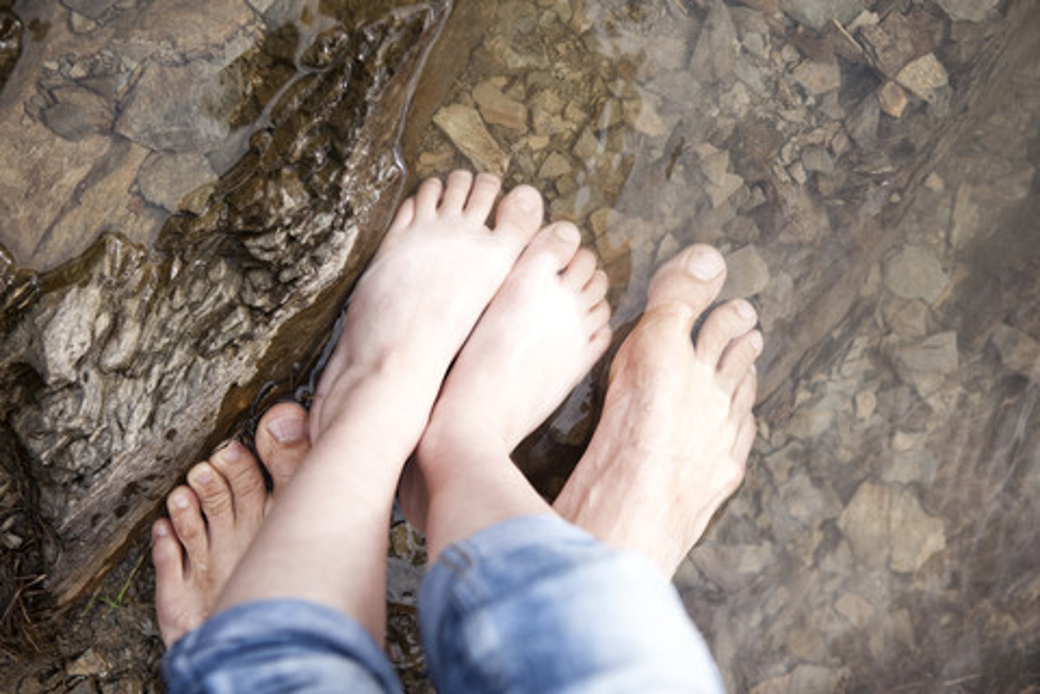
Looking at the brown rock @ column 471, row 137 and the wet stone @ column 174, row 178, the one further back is the brown rock.
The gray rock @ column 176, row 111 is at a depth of 77.7 cm.
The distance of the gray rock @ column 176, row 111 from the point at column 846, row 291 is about 50.3 cm.
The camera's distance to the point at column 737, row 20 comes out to 90.7 cm.
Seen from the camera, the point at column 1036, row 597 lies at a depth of 99.5 cm.
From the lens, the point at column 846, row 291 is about 96.7 cm away.
